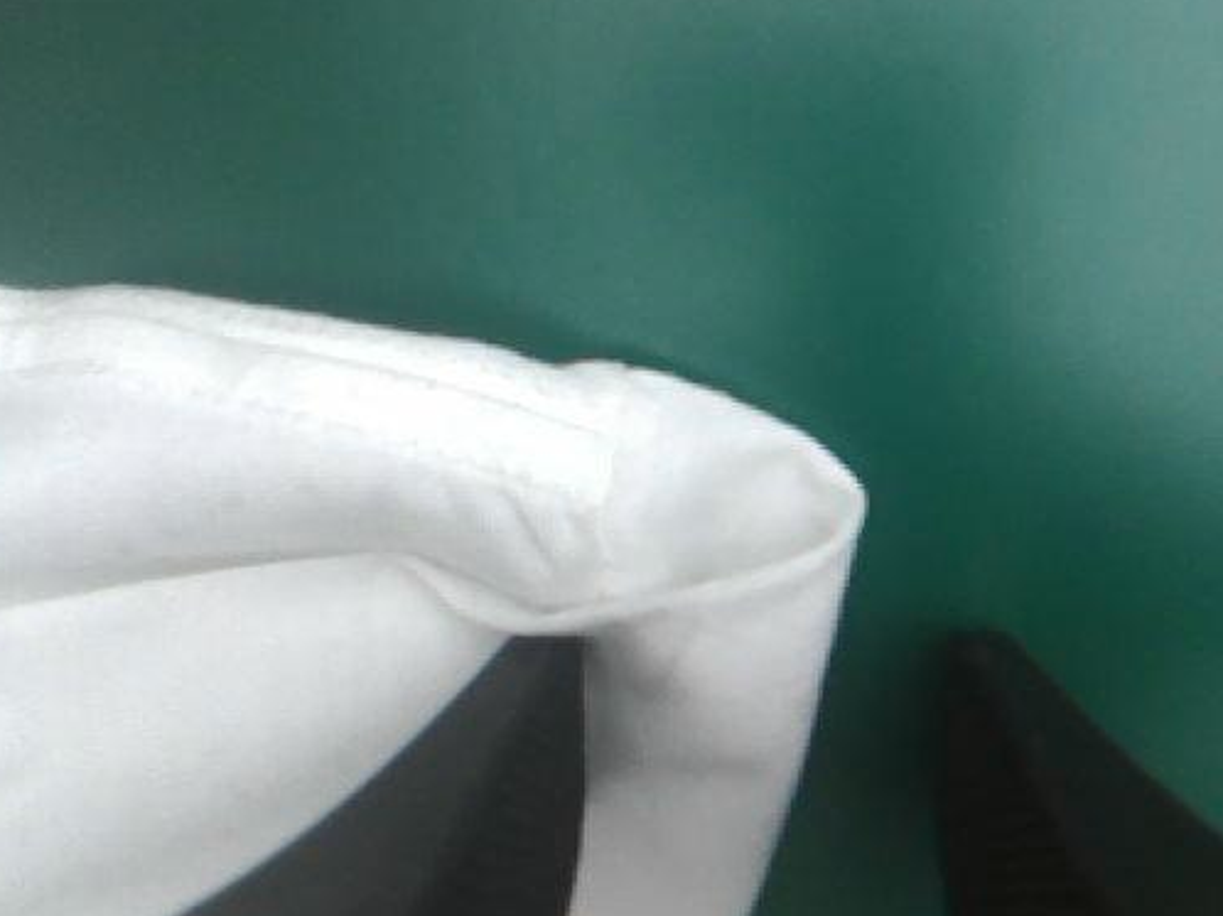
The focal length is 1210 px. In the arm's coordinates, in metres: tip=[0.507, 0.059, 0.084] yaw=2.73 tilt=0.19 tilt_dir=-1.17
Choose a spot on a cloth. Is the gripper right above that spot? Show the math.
Cloth: at (264, 529)
Where the gripper would land: (761, 717)
Offset right in the picture ≈ -0.046 m
Offset up in the picture ≈ 0.020 m
Picture right, in the arm's axes = (cos(yaw), sin(yaw)) = (cos(2.73), sin(2.73)) = (-0.916, 0.400)
Picture up, in the arm's axes = (-sin(yaw), cos(yaw)) = (-0.400, -0.916)
Move = offset right × picture right + offset up × picture up = -0.046 × (-0.916, 0.400) + 0.020 × (-0.400, -0.916) = (0.034, -0.037) m
Target = tip + move = (0.507, 0.059) + (0.034, -0.037) = (0.541, 0.022) m
Length of the move = √(0.034² + (-0.037)²) = 0.050 m
Lined up (within 0.02 m)? 0.050 ≥ 0.02, so no
